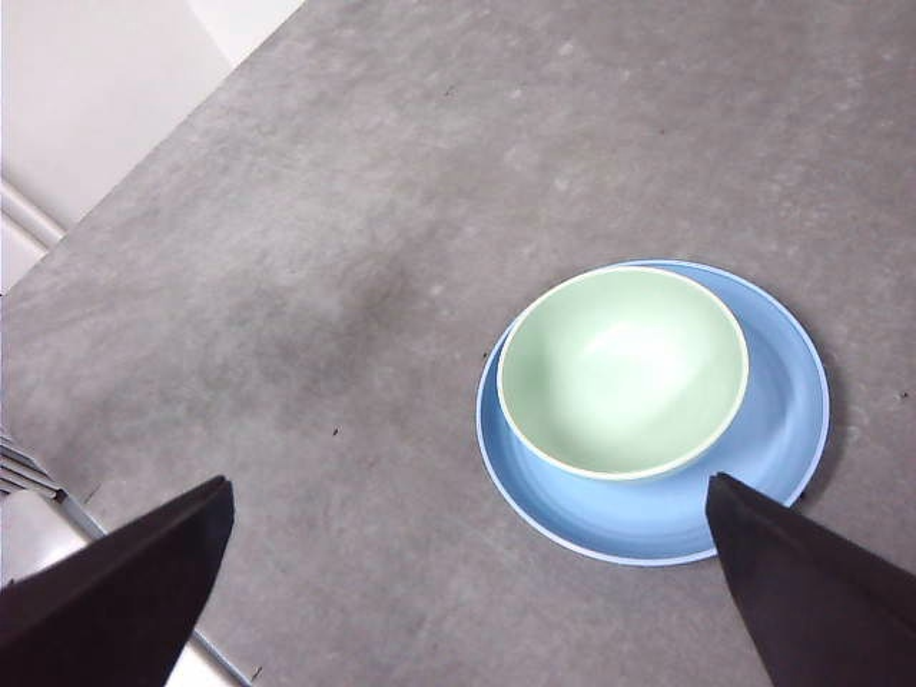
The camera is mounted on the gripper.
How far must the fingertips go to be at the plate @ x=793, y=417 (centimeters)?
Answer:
31 cm
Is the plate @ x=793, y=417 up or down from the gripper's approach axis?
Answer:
down
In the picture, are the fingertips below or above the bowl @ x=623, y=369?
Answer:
below
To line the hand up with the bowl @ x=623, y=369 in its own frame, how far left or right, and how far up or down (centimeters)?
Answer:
10 cm to the right / 10 cm down
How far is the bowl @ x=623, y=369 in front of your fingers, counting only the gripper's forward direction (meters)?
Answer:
0.29 m
